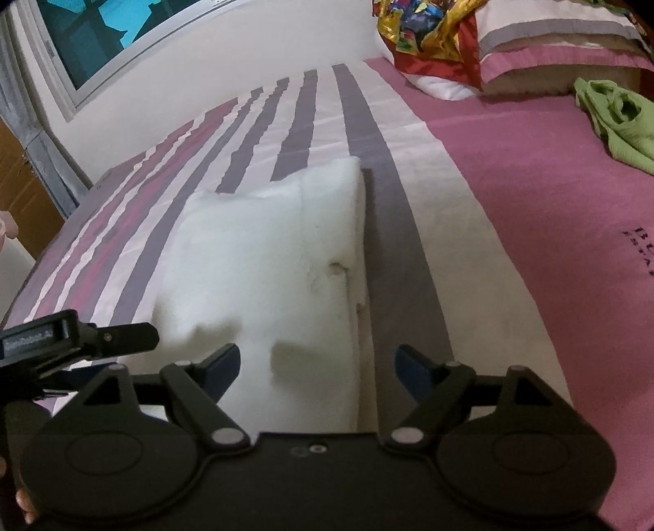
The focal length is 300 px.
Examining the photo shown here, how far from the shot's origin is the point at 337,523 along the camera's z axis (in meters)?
0.035

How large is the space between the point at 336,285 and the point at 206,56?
1163 millimetres

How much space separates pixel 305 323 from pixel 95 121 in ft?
4.901

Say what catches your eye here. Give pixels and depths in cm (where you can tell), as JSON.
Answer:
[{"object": "crumpled green garment", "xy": [617, 119]}, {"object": "window", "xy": [102, 32]}, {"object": "pink sheet", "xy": [551, 204], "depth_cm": 20.9}]

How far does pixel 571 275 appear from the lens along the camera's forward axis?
0.532ft

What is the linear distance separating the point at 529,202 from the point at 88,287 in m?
0.592

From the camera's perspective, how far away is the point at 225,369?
115mm

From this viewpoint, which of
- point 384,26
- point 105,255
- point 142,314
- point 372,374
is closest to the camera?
point 372,374

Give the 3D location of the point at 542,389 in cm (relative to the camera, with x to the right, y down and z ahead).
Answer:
(6.2, 3.1, 6.4)

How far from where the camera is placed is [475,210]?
0.232 m

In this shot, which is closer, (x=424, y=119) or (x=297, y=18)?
(x=424, y=119)

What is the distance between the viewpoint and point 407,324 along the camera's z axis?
18.6 cm

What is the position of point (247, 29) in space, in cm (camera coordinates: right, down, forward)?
(-26.7, -90.6, 81.3)

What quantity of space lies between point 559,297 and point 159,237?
0.465 metres

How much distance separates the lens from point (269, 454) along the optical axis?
52 millimetres

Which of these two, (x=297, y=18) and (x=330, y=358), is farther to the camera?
(x=297, y=18)

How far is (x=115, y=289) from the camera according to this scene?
0.346 m

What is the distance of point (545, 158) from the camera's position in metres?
0.251
